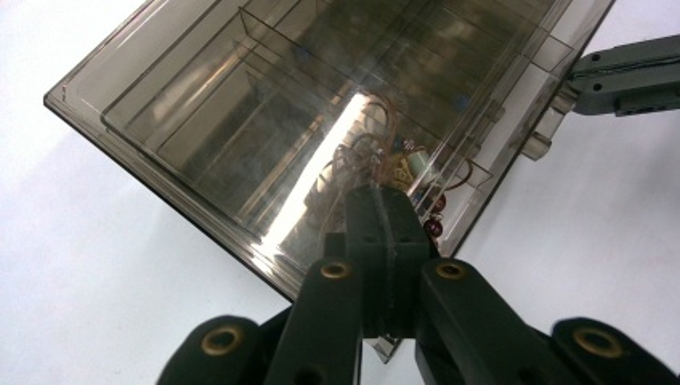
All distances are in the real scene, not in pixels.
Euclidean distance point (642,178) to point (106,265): 35 centimeters
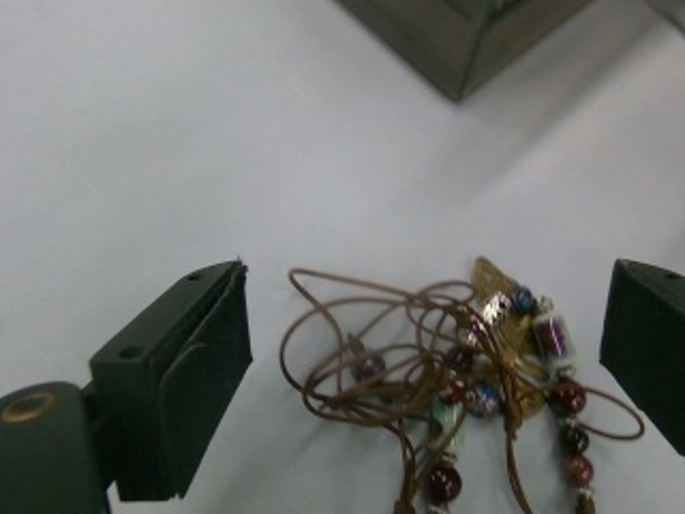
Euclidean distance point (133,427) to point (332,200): 10 centimeters
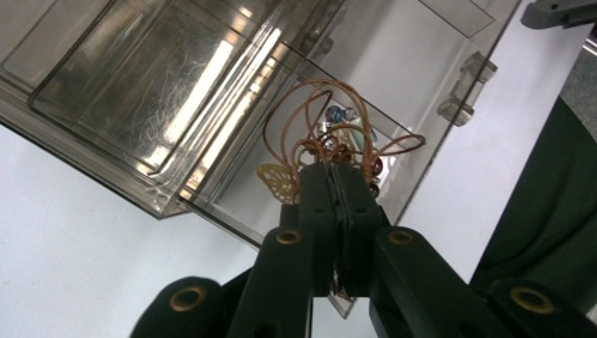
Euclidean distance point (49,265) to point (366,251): 20 centimeters
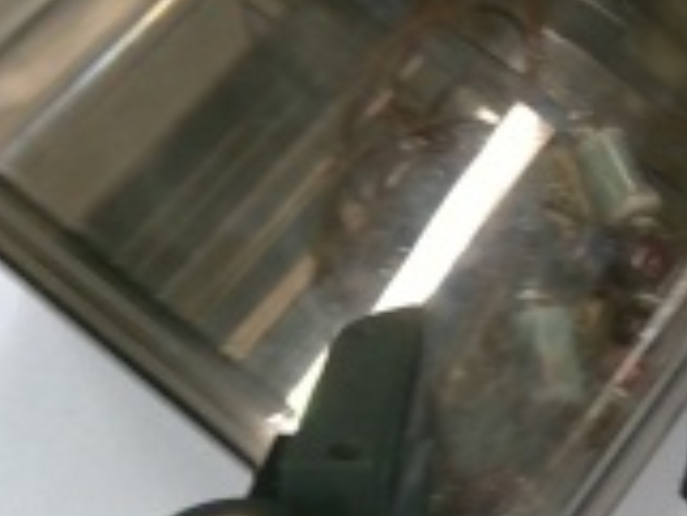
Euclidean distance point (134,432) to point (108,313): 10 centimeters
